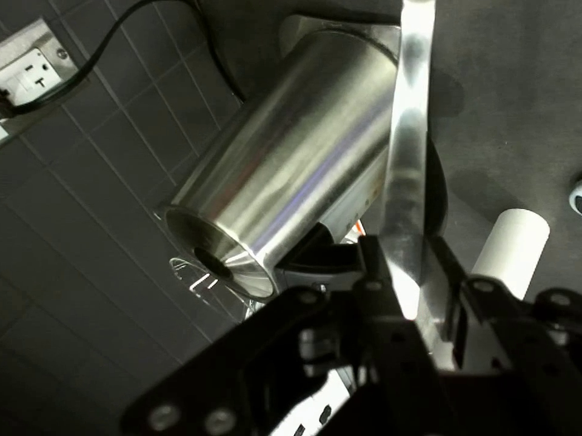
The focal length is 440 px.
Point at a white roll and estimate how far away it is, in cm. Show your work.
Location: (507, 262)
Edge pixels: (488, 237), (537, 260)
Span in the image = √((537 - 488)² + (260 - 237)²) = 54 px
True span ≈ 5.2 cm
Distance = focal length × true span / span in the image = 440 × 5.2 / 54 = 42.4 cm
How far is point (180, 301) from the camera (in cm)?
61.1
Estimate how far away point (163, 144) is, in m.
0.524
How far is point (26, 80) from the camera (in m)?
0.387
